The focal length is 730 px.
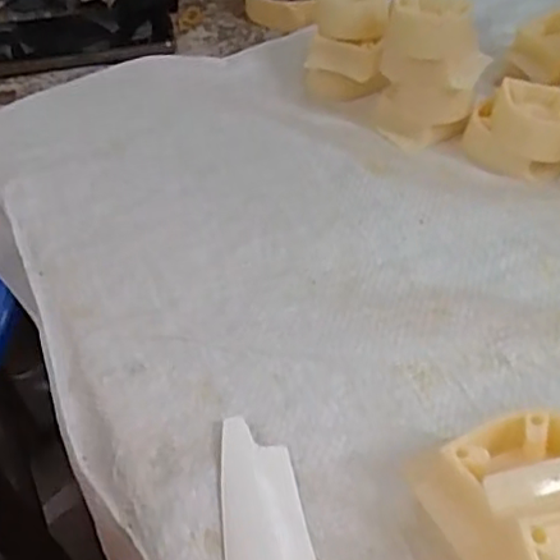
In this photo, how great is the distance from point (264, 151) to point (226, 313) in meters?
0.138

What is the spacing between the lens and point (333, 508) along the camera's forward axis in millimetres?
297

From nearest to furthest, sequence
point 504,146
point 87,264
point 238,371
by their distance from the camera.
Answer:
point 238,371
point 87,264
point 504,146

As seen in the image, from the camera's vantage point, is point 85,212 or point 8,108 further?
point 8,108

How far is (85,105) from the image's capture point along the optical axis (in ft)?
1.597

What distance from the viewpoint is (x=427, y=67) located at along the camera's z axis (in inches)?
16.81

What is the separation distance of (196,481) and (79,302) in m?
0.120

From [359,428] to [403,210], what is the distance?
138mm

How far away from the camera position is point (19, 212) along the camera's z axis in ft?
1.378

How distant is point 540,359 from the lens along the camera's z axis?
337 millimetres

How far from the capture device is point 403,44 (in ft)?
1.381

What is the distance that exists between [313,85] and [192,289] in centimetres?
20.7

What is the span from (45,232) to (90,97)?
0.423 feet

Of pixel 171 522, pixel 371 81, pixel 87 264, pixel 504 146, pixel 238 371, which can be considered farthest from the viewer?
pixel 371 81

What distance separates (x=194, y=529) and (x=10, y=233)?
0.223m

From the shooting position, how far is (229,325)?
13.96 inches

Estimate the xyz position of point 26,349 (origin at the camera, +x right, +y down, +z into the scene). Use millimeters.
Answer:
(-422, 116, 1193)

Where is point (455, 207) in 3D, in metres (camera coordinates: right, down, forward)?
(0.097, -0.040, 0.408)

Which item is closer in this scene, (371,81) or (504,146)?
(504,146)

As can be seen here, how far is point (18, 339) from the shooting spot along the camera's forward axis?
1.172 m

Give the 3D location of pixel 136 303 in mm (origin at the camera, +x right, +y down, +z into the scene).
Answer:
(-73, 12, 365)

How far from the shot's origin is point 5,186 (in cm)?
43.1

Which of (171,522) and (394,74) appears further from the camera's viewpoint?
(394,74)
